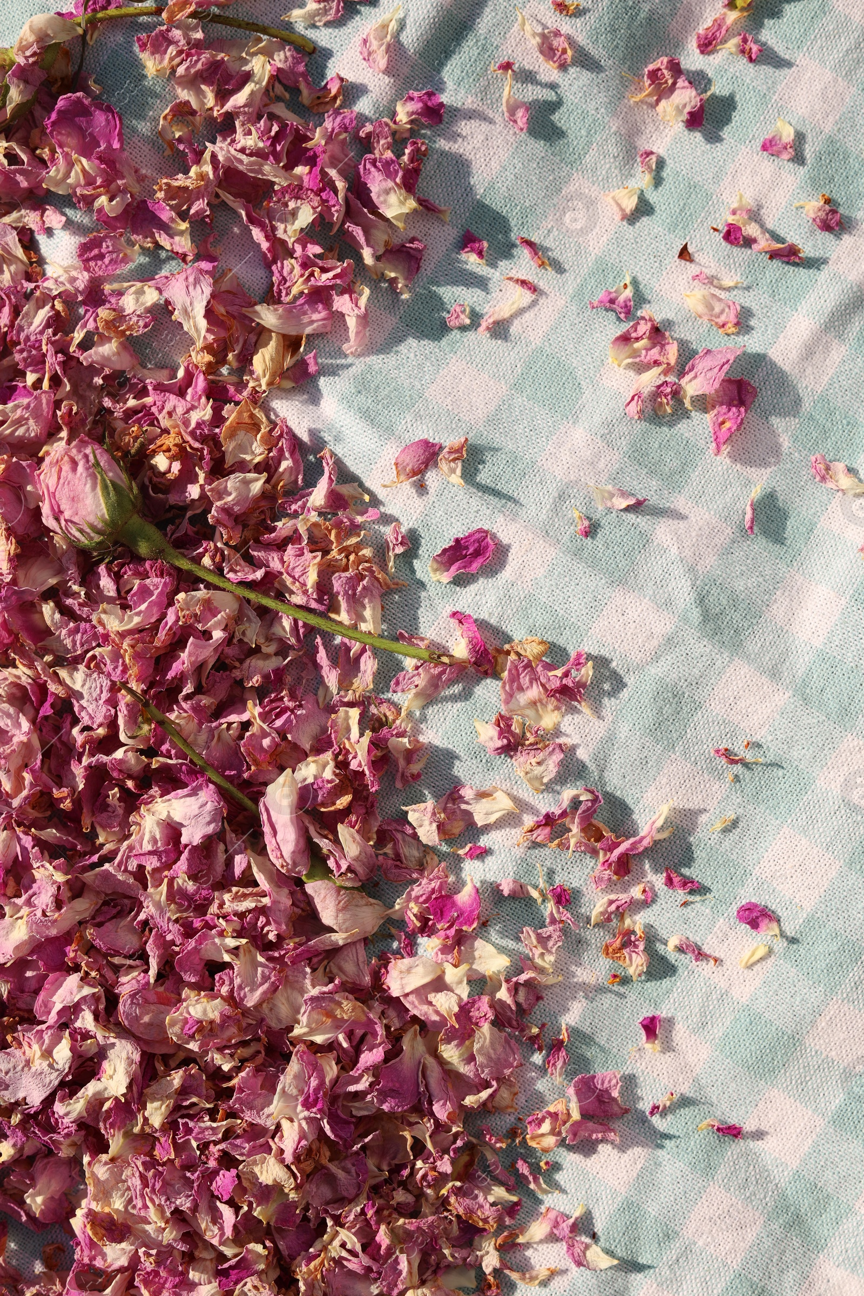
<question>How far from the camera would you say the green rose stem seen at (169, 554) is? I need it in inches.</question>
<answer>15.7in</answer>
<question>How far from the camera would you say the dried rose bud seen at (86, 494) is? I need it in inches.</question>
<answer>15.3in</answer>
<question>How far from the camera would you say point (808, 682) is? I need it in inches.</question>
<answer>16.5in</answer>
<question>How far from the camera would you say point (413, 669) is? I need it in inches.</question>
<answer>16.5in</answer>
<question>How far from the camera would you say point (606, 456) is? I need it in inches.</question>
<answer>16.6in</answer>
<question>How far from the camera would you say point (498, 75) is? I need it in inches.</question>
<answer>16.8in</answer>
